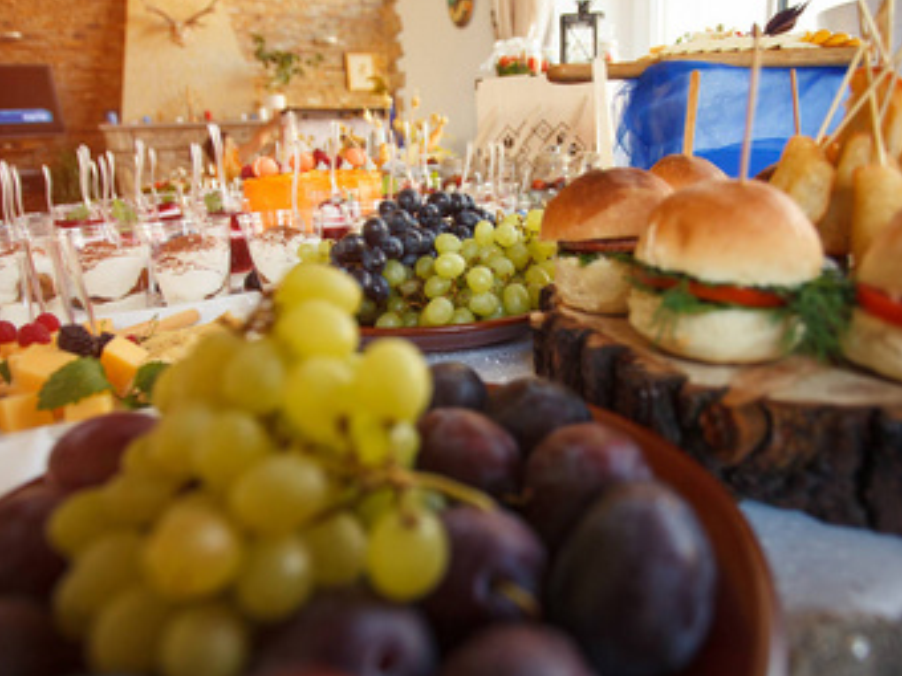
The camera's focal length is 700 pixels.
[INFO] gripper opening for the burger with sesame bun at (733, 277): 7.5 cm
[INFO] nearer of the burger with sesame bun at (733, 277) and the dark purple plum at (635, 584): the dark purple plum
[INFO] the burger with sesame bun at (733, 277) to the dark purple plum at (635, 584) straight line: 16.0 cm
